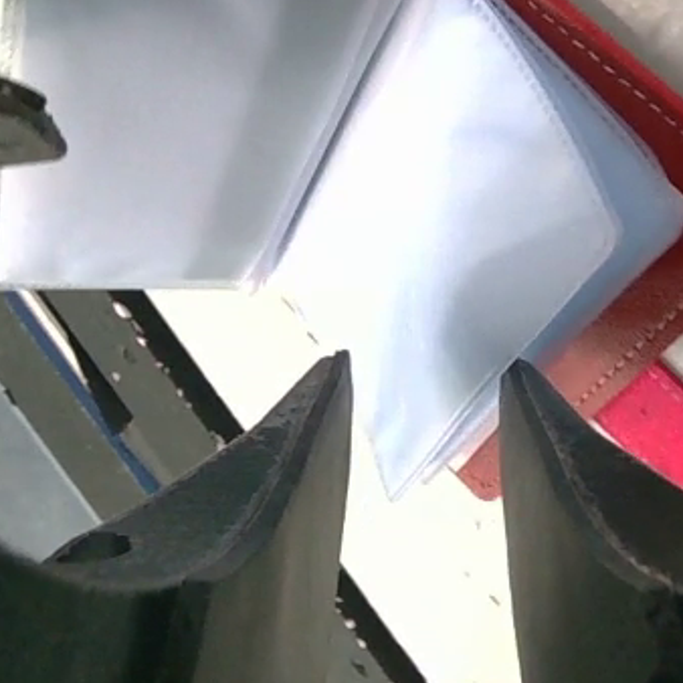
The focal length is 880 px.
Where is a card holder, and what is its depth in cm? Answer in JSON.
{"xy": [344, 148], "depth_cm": 16.6}
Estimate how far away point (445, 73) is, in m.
0.14
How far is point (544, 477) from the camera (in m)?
0.09
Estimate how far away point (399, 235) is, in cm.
16.3
